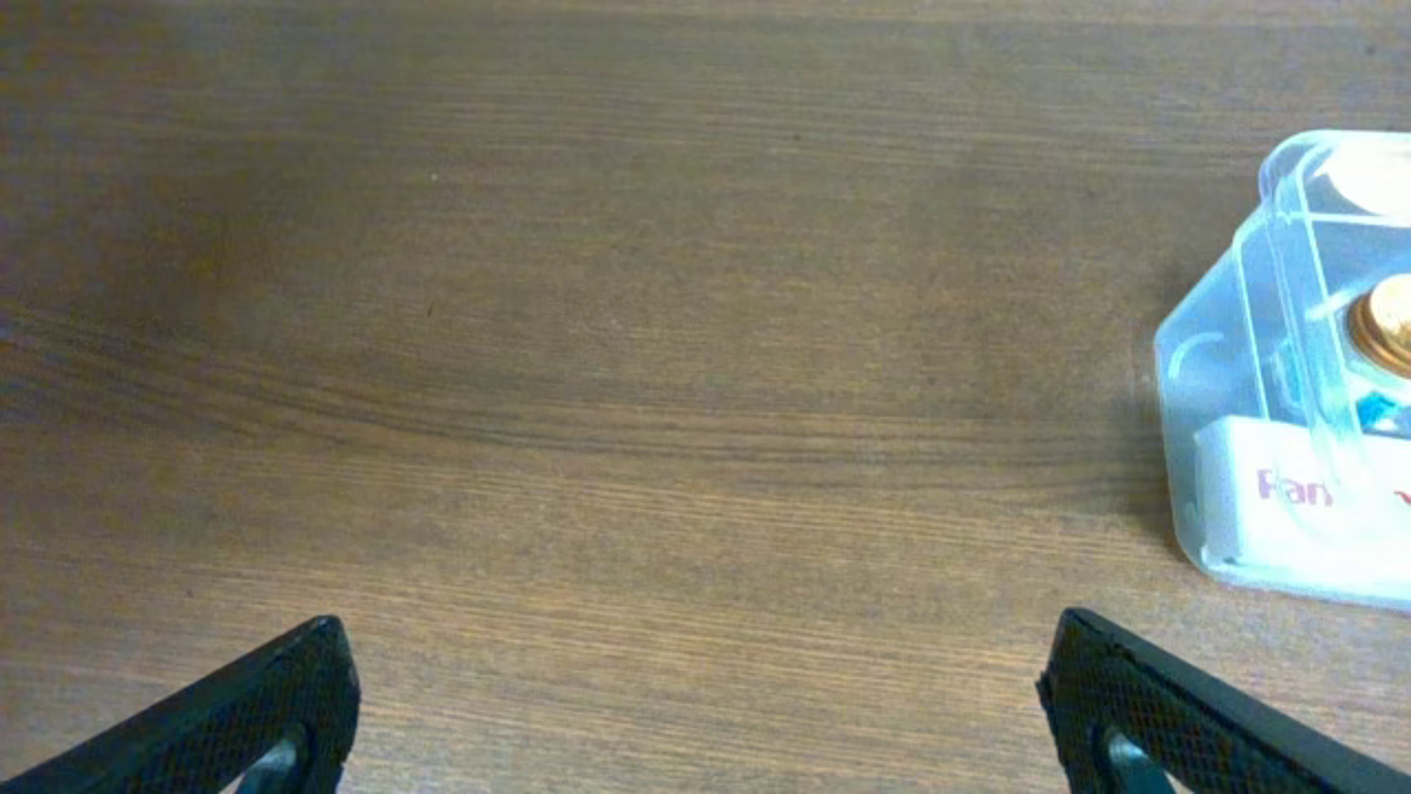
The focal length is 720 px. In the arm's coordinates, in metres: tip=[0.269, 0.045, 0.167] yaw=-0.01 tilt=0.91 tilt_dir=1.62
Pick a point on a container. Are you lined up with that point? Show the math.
Container: pixel (1290, 462)
Spot straight below the gripper: (738, 711)
Offset right in the picture: about 0.197 m
Offset up in the picture: about 0.080 m
Picture right, in the arm's axes = (cos(yaw), sin(yaw)) = (cos(-0.01), sin(-0.01)) = (1.000, -0.010)
Picture up, in the arm's axes = (-sin(yaw), cos(yaw)) = (0.010, 1.000)
Move = offset right * picture right + offset up * picture up = 0.197 * (1.000, -0.010) + 0.080 * (0.010, 1.000) = (0.198, 0.078) m
New position = tip + move = (0.269, 0.045) + (0.198, 0.078) = (0.467, 0.123) m
Length of the move = sqrt(0.198^2 + 0.078^2) = 0.213 m
Lined up (within 0.02 m)? 0.213 >= 0.02, so no
